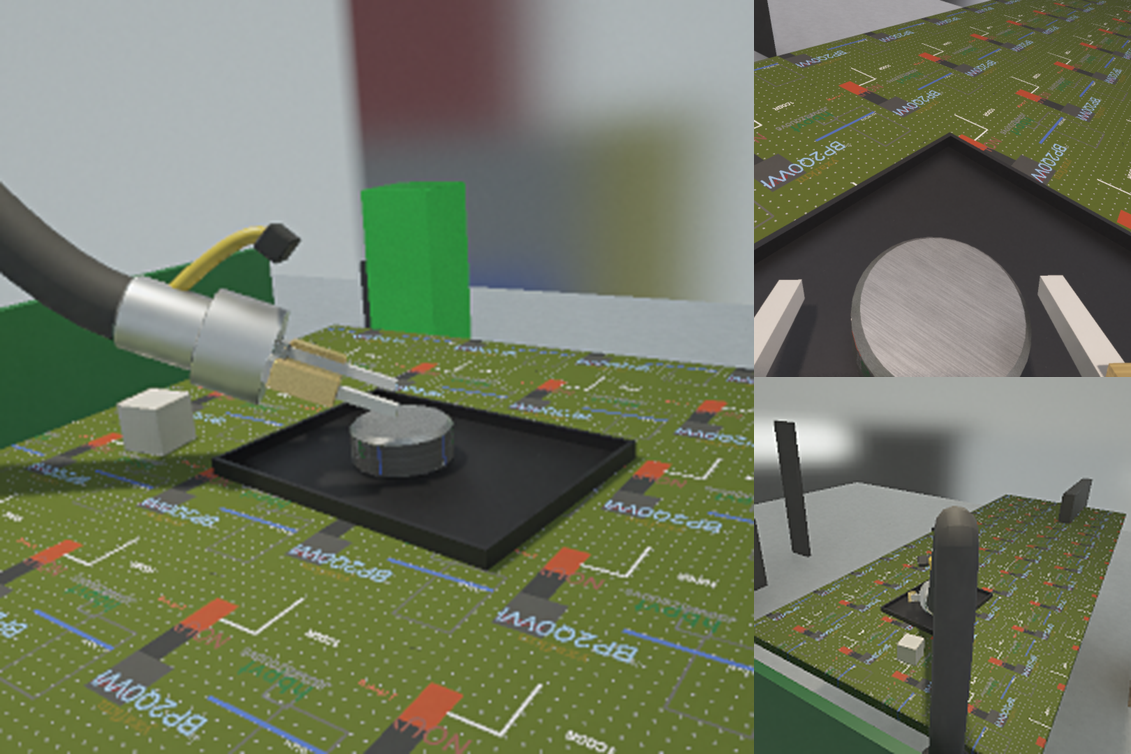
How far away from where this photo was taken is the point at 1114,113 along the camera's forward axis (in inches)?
17.17

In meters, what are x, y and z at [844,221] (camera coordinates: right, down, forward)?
(-0.068, 0.023, 0.223)

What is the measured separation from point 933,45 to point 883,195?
368mm

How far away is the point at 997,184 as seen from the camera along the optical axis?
28.2 cm

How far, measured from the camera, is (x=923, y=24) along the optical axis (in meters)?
0.603

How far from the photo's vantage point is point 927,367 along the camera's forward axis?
0.428 feet

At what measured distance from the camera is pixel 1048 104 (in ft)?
1.393

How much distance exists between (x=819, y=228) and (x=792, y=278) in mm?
39

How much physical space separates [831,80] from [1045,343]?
1.141 ft

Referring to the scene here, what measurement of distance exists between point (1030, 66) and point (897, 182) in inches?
14.21

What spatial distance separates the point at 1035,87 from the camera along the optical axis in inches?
18.13

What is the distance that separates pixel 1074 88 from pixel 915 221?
14.24 inches

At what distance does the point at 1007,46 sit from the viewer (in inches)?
22.80

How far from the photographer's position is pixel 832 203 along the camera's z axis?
218 mm

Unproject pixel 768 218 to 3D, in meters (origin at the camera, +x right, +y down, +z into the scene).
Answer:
(-0.120, 0.021, 0.217)

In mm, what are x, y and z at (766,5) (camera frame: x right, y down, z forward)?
(-1255, -1310, 2254)

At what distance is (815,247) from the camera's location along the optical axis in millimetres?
203

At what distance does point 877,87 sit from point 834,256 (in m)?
0.248
